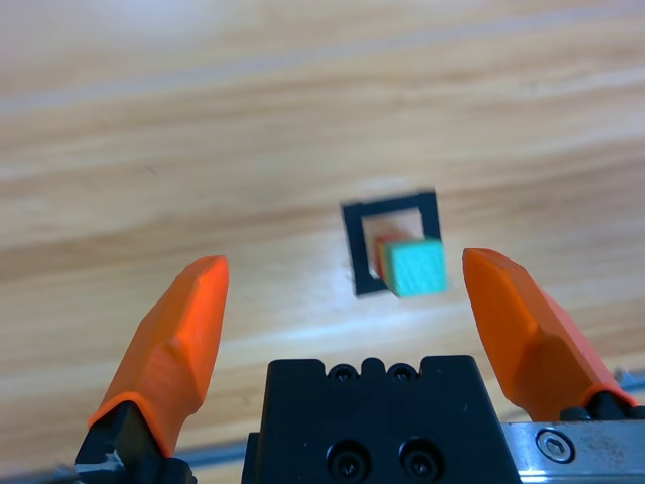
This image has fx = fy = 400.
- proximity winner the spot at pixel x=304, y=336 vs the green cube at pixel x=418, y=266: green cube at pixel x=418, y=266
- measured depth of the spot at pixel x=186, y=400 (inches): 4
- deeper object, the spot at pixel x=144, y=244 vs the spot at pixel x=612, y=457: spot at pixel x=144, y=244
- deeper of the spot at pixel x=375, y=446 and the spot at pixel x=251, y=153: spot at pixel x=251, y=153
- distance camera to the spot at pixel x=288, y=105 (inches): 16
